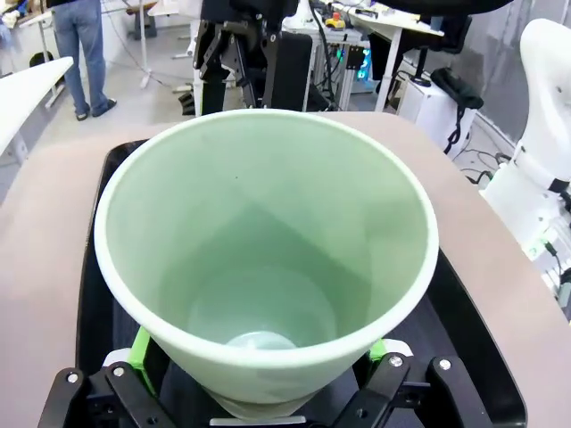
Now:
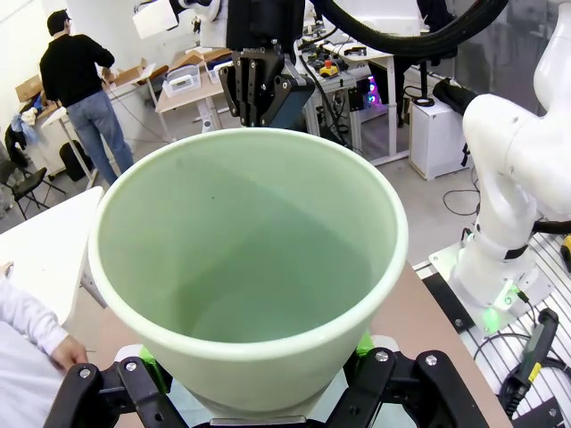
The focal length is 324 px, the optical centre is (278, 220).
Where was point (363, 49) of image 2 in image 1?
[375, 13]
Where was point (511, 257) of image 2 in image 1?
[554, 189]
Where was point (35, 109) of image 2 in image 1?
[18, 12]
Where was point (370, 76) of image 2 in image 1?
[367, 50]
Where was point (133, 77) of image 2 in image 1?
out of view
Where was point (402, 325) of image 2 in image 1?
[459, 222]
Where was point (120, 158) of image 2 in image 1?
[93, 73]
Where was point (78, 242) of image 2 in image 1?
[27, 98]
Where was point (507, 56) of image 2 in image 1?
[505, 71]
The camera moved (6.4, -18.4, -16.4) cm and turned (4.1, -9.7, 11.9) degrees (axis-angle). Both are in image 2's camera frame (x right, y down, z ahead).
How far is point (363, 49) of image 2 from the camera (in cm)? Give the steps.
Same point in image 1: (375, 13)
Lens distortion: too large to triangulate
Depth ≈ 175.5 cm
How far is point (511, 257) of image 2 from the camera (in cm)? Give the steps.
Same point in image 1: (554, 189)
Lens distortion: too large to triangulate
Depth ≈ 47.0 cm
